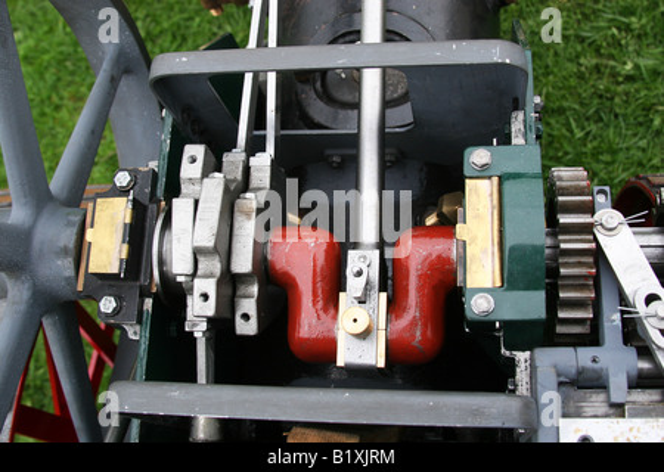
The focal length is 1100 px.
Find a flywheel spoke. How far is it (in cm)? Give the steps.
Position in the image: (73, 370)
Edge pixels: (58, 306), (90, 441)
Size in pixels = √((90 − 58)² + (441 − 306)²) = 139 px
Real size ≈ 10.1 cm
Distance from the camera = focal length × real size ÷ size in pixels = 1100 × 10.1 ÷ 139 = 79.9 cm
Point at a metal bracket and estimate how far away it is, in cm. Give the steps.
Position in the image: (362, 314)
Edge pixels: (360, 366), (365, 251)
Size in pixels = √((365 − 360)² + (366 − 251)²) = 115 px
Real size ≈ 6.8 cm
Distance from the camera = focal length × real size ÷ size in pixels = 1100 × 6.8 ÷ 115 = 65.0 cm
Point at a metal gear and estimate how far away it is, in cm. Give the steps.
Position in the image: (573, 251)
Edge pixels: (570, 167), (576, 339)
Size in pixels = √((576 − 570)² + (339 − 167)²) = 172 px
Real size ≈ 10.5 cm
Distance from the camera = focal length × real size ÷ size in pixels = 1100 × 10.5 ÷ 172 = 67.2 cm
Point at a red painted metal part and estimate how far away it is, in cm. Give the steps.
Position in the image: (323, 282)
Edge pixels: (272, 280), (446, 295)
Size in pixels = √((446 − 272)² + (295 − 280)²) = 175 px
Real size ≈ 10.8 cm
Distance from the camera = focal length × real size ÷ size in pixels = 1100 × 10.8 ÷ 175 = 67.9 cm
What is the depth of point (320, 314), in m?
0.682
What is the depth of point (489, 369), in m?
0.771
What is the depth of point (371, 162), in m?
0.691
